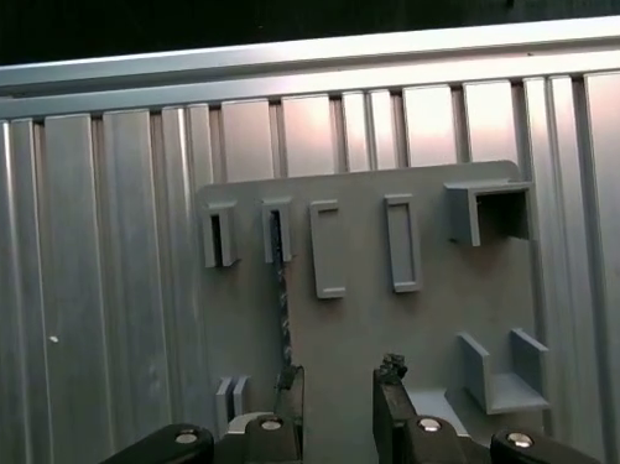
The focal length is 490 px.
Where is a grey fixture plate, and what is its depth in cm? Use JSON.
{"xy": [441, 303], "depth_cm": 31.0}
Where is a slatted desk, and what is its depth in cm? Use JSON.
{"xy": [69, 277], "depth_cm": 32.0}
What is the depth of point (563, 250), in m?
0.32
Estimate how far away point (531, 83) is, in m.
0.32
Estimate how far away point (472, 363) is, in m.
0.29
